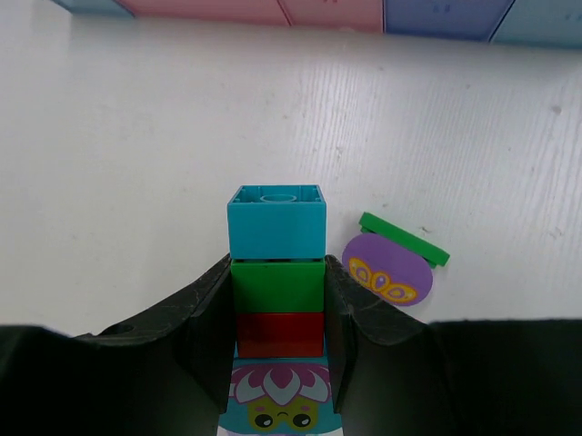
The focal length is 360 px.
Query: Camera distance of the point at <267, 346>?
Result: 0.130 m
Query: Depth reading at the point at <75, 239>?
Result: 0.344 m
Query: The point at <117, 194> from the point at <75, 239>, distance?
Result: 0.066 m
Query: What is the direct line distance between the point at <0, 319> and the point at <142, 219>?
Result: 0.203 m
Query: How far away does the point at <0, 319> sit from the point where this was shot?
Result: 0.369 m
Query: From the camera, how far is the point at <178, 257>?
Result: 0.317 m
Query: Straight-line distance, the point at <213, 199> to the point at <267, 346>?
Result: 0.198 m
